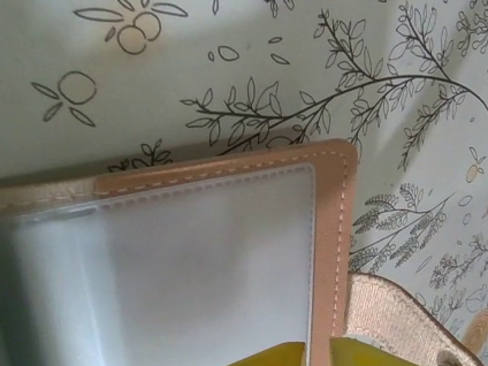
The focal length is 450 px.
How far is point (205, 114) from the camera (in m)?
0.095
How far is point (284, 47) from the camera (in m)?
0.103
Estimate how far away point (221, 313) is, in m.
0.098
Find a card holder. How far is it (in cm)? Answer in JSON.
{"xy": [136, 282], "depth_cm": 8.2}
